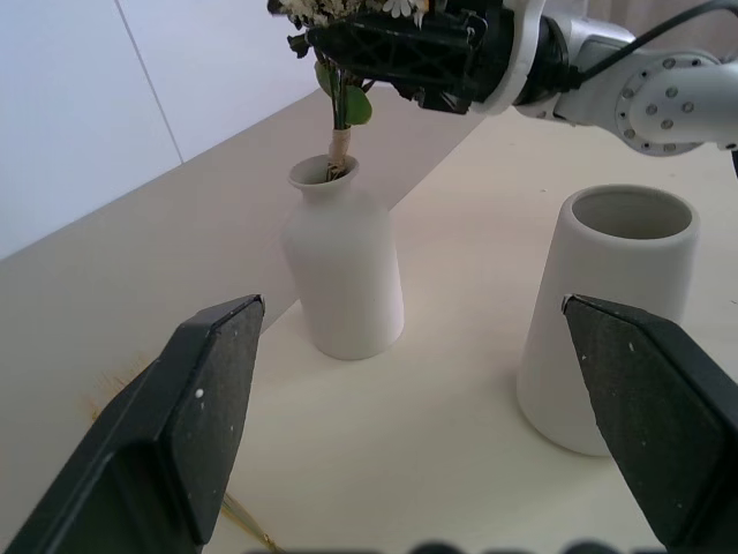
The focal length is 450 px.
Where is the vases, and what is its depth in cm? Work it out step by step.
Position in the image: (343, 271)
Edge pixels: (317, 156), (367, 358)
Apparent size = √((367 - 317)² + (358 - 156)²) = 208 px
Real size ≈ 15.4 cm
Depth = focal length · real size / apparent size = 450 · 15.4 / 208 = 33.3 cm
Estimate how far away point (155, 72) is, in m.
0.689
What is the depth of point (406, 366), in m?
0.340
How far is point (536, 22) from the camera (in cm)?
21.8
